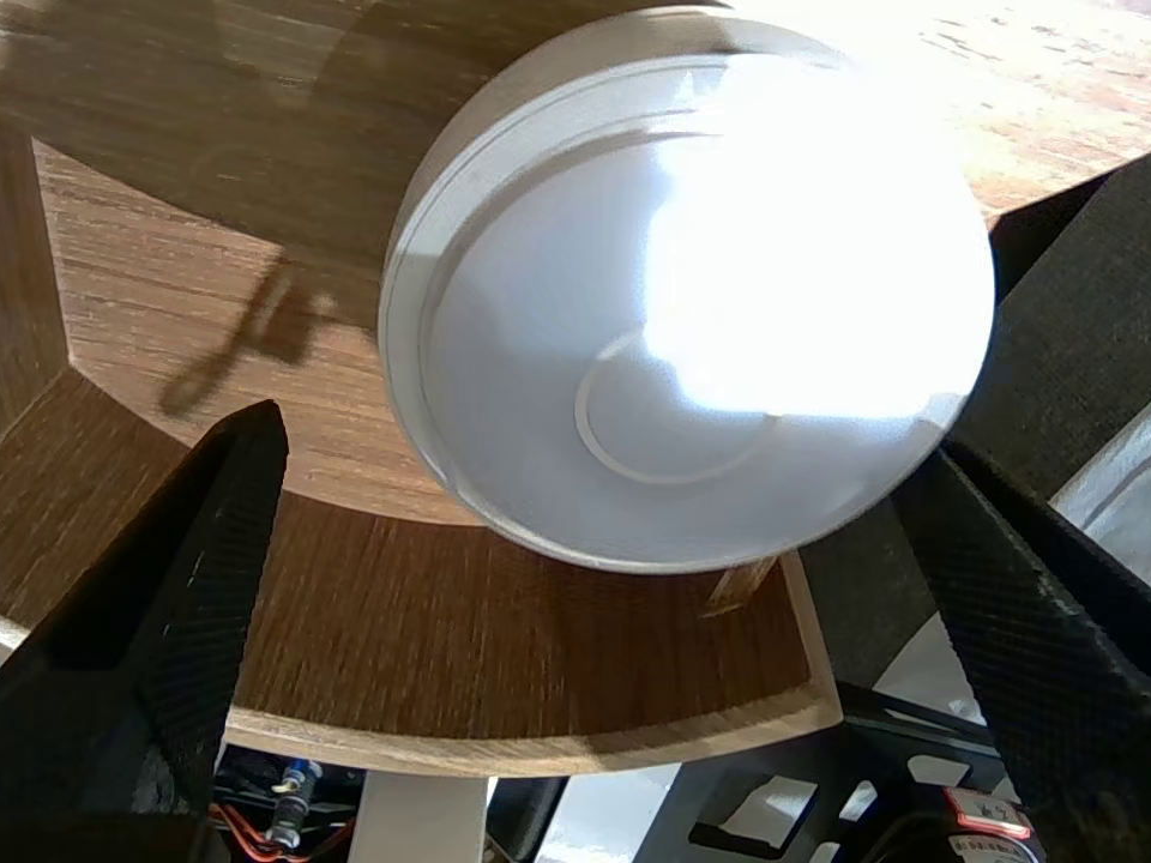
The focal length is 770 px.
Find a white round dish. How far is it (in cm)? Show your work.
Pixel: (687, 299)
Opposite edges: (380, 290), (993, 290)
Size in pixels = 993 - 380 = 613 px
Physical size ≈ 7.4 cm
Depth = focal length · physical size / size in pixels = 770 · 7.4 / 613 = 9.3 cm
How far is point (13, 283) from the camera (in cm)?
25.9
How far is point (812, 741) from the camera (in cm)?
38.3
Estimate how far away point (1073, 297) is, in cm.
56.1
